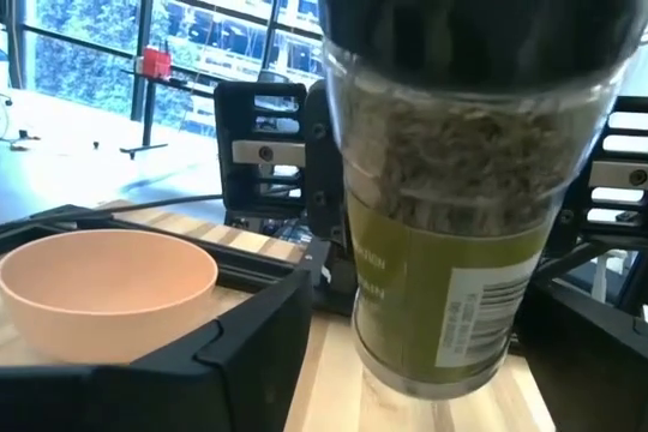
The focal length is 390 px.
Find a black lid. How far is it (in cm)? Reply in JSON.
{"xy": [481, 46], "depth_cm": 4.4}
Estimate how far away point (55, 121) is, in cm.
397.5
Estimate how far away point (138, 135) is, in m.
4.105
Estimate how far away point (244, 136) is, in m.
0.164
